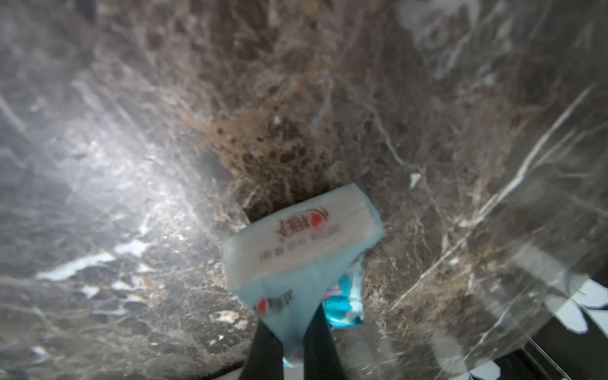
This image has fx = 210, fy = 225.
what depth is the spot at [379, 154] at
Measure in millimeters. Reply in plain English.
It's about 85 mm away.
What's the depth of the spot at [295, 339] in this frame (millimeters)? Reply in plain English.
Approximately 73 mm.
camera to the spot at [325, 348] distance pls
Measure in millimeters. Reply in plain English.
That's 64 mm.
Can you tell how far the spot at [236, 342] is from the camera (millimeters)? Reply in plain English.
Estimated at 140 mm.
Which is nearest the camera out of the spot at [513, 287] and the spot at [162, 292]? Reply in plain English.
The spot at [162, 292] is closest.
